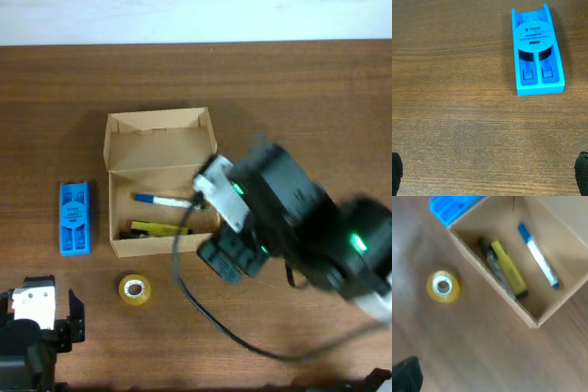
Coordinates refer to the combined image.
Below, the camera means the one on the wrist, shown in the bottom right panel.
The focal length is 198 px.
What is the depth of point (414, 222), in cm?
38.8
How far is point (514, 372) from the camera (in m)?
0.35
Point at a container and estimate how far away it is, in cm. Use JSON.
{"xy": [568, 221], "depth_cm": 29.5}
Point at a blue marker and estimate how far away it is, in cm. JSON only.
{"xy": [538, 257], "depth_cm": 37.8}
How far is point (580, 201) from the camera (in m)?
0.34
